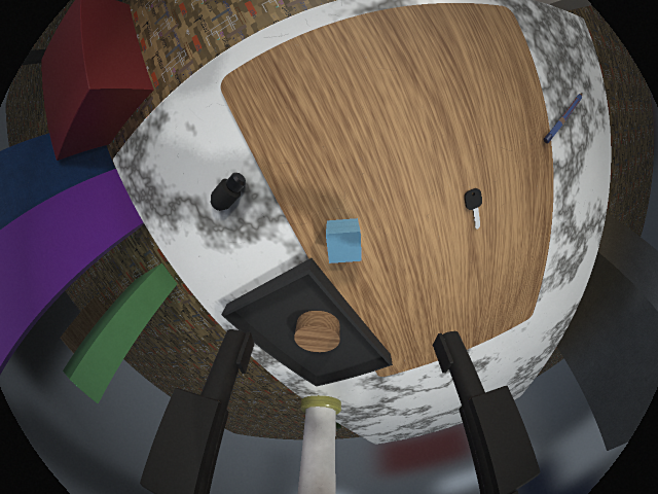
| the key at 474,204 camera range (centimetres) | 18.4 |
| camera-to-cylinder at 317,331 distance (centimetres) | 24.0 |
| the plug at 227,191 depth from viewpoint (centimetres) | 17.2 |
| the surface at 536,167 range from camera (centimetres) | 15.8 |
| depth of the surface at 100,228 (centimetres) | 68.6 |
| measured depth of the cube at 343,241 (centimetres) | 18.1 |
